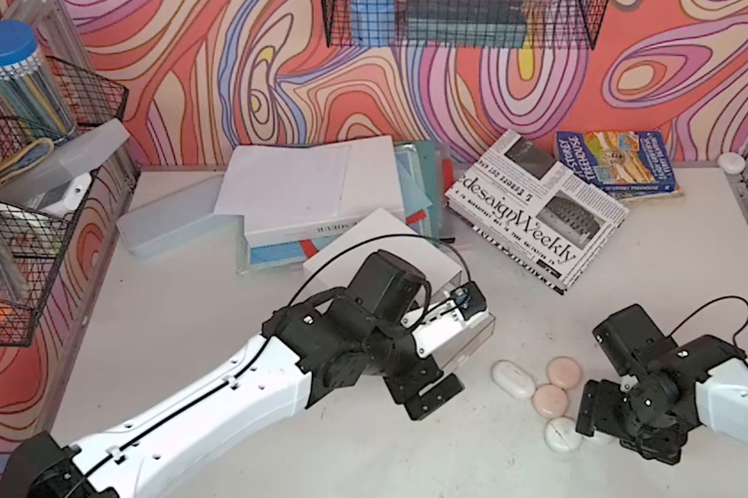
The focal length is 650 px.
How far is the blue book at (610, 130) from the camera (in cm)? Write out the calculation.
Endpoints: (559, 130), (661, 130)
Physical size ~ 18.9 cm
Size in pixels = 661 - 559 = 102 px
Depth = focal length * physical size / size in pixels = 650 * 18.9 / 102 = 120.4 cm
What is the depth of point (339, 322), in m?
0.62
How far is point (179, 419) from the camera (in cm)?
47.9
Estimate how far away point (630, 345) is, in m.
0.71
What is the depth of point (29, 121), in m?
0.77
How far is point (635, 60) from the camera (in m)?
1.11
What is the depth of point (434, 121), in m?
1.19
